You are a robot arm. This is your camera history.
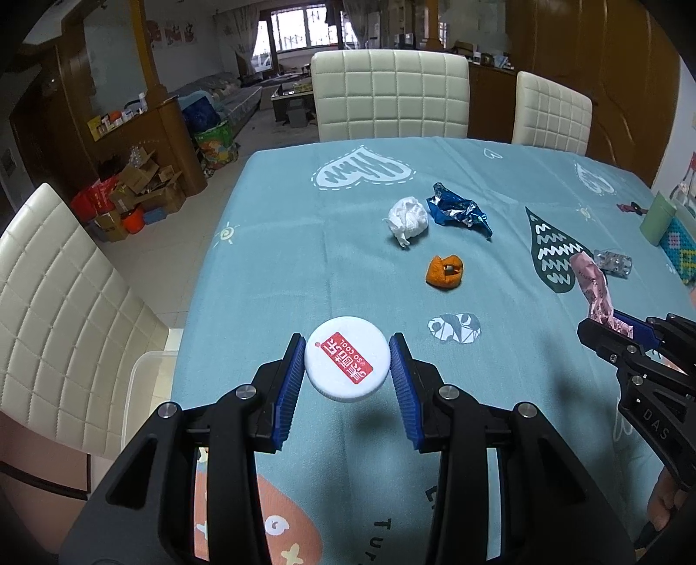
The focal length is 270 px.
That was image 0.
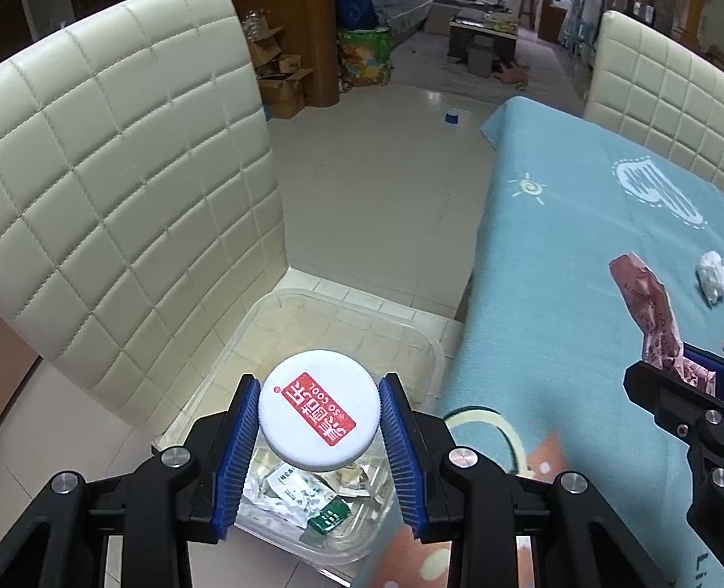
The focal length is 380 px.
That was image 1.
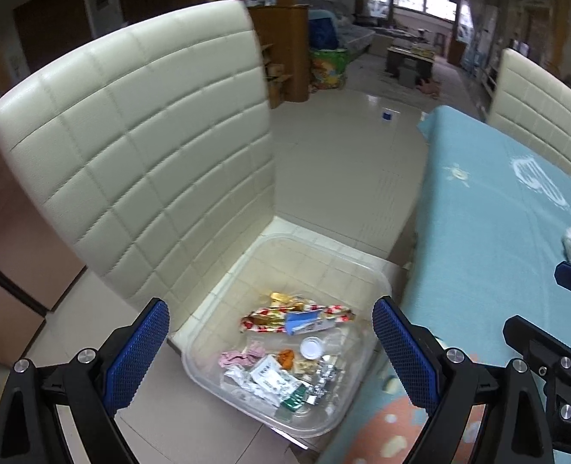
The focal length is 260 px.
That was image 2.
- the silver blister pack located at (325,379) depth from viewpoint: 37.9 centimetres
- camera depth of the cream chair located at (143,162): 28.1 centimetres
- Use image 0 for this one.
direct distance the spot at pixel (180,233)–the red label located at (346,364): 195.2 centimetres
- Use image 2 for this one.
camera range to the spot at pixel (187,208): 38.0 centimetres
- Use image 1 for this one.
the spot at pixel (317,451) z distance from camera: 10.4 centimetres
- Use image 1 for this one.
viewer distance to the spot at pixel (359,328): 45.1 centimetres
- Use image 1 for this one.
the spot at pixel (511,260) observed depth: 28.5 centimetres
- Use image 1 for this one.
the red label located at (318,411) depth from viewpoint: 11.1 centimetres
